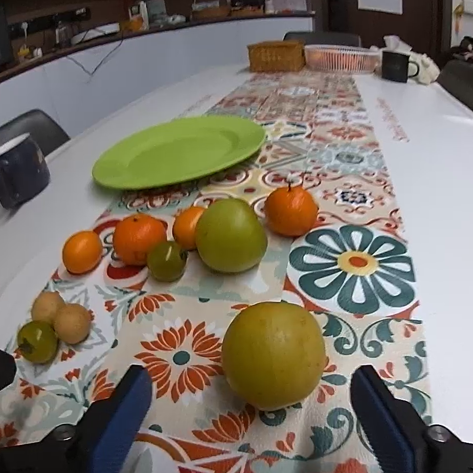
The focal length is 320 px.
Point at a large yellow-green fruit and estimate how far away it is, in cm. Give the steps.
Position in the image: (273, 350)
Edge pixels: (256, 303), (290, 404)
Span in pixels = sqrt((290 - 256)**2 + (404 - 303)**2) = 107 px
True span ~ 4.6 cm
Distance from the camera = focal length * true span / span in pixels = 320 * 4.6 / 107 = 13.8 cm
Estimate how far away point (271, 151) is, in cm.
36.0
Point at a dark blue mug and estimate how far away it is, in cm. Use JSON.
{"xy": [20, 175], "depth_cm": 32.9}
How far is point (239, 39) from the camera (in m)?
1.558
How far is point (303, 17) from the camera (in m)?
1.381
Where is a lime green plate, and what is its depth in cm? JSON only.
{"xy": [194, 147], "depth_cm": 37.8}
